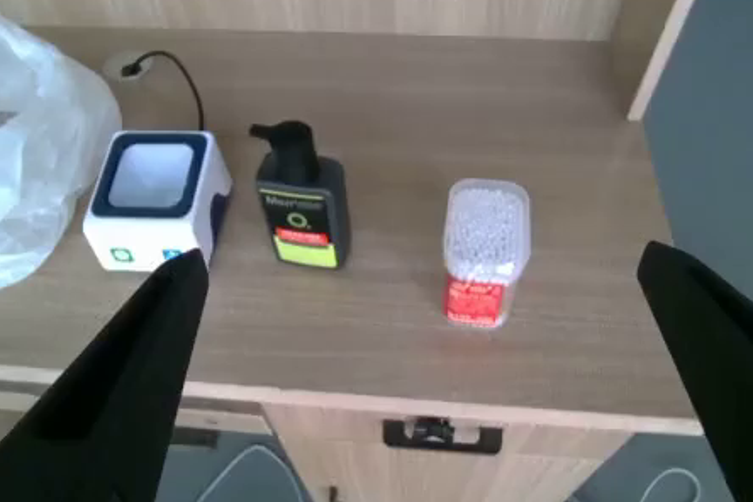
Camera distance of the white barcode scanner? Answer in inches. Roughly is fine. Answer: 18
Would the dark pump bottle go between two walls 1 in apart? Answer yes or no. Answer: No.
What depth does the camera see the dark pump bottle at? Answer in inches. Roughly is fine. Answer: 17
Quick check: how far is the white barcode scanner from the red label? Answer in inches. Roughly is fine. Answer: 11
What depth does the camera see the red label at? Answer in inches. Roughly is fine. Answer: 16
